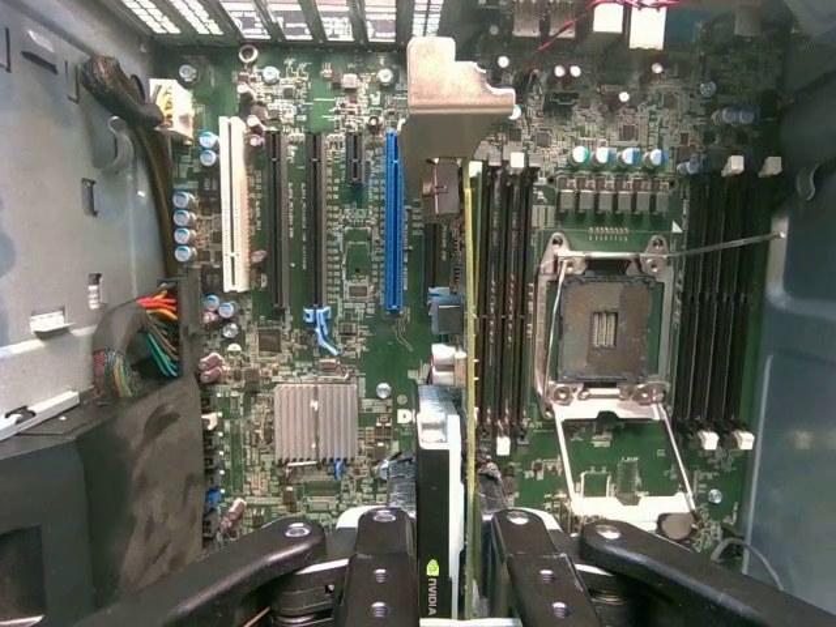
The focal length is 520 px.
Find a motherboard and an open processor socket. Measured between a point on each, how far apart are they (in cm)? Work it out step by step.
Motherboard: at (338, 260), depth ≈ 27.4 cm
Open processor socket: at (606, 328), depth ≈ 28.4 cm
Offset in the image plane ≈ 15.1 cm
Depth offset = 28.4 − 27.4 = 1.0 cm
Distance = √(offset in the image plane² + depth offset²) = √(15.1² + 1.0²) = 15.1 cm
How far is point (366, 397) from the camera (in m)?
0.284
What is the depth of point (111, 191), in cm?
22.4
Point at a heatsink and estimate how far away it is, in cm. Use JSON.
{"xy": [315, 422], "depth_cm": 27.9}
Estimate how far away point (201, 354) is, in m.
0.274
